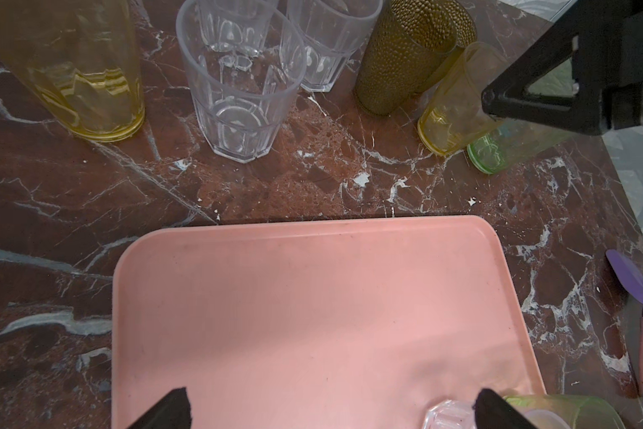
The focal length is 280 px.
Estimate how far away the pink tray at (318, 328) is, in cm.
25.8
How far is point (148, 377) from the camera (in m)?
0.192
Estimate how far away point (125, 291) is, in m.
0.195
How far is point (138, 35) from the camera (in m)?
0.259
